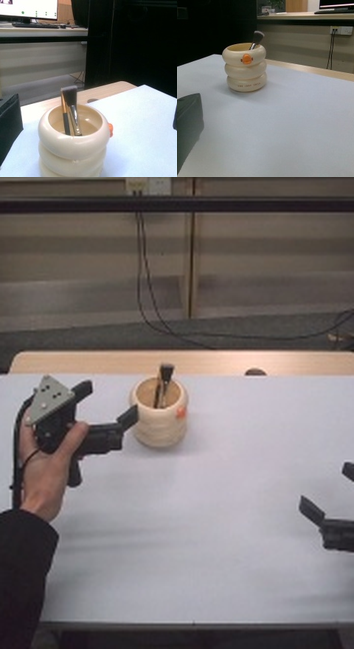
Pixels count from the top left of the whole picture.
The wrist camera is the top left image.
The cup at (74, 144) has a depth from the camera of 0.19 m.
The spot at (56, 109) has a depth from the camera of 0.24 m.
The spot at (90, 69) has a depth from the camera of 1.49 m.
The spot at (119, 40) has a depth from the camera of 1.47 m.
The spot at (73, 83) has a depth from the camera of 2.15 m.
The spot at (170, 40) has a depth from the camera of 1.15 m.
